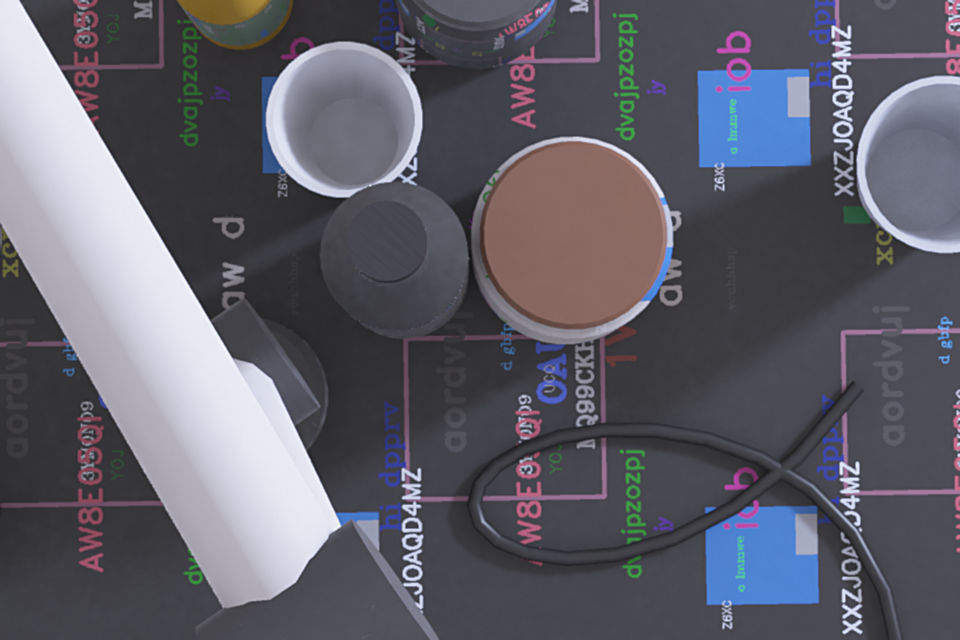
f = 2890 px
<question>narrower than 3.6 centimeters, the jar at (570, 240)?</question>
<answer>No</answer>
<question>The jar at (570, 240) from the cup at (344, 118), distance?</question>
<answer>16.3 centimeters</answer>
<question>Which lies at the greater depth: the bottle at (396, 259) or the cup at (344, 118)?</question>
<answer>The cup</answer>
